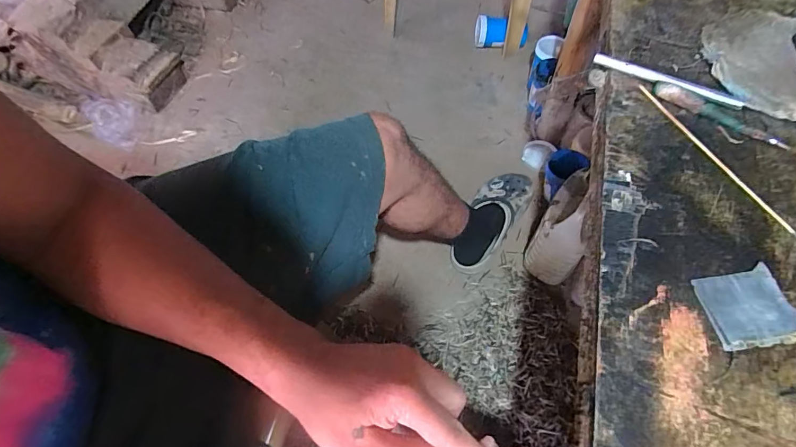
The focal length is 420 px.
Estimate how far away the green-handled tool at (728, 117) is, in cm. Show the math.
Opposite edges: (654, 85), (787, 150)
True size across the line of sight ≈ 16.0 cm
Apparent size = √((787 - 654)² + (150 - 85)²) = 148 px
Distance = focal length · true size / apparent size = 420 · 16.0 / 148 = 45.4 cm
